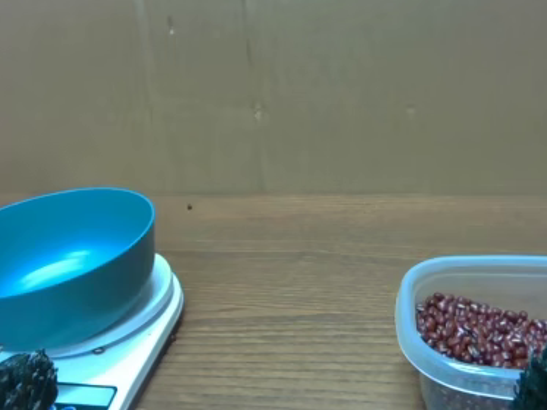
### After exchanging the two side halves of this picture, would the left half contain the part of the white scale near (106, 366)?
No.

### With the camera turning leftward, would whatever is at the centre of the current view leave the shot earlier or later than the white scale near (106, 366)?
Earlier.

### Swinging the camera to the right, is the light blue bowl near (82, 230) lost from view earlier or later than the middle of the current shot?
Earlier.

